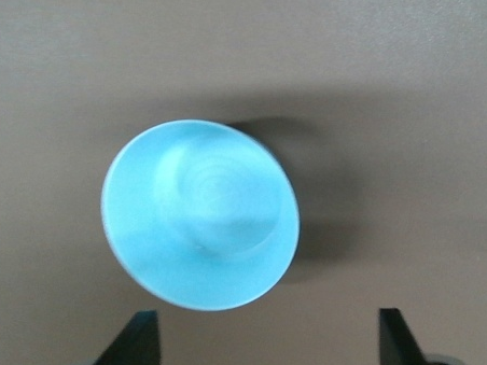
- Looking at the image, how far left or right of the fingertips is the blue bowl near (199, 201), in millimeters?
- left 56 millimeters
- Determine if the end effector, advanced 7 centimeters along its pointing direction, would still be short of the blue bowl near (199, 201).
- yes
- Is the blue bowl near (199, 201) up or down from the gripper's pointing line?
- up
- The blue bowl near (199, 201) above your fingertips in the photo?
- yes
